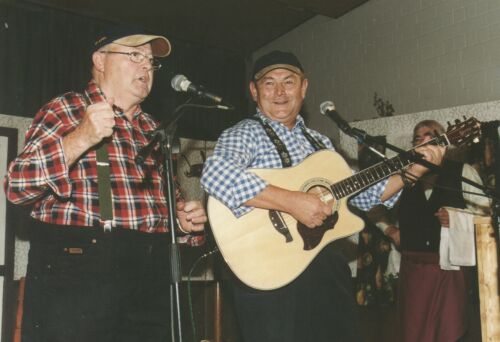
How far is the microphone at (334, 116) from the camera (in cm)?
230.1
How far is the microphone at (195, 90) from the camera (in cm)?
184.9
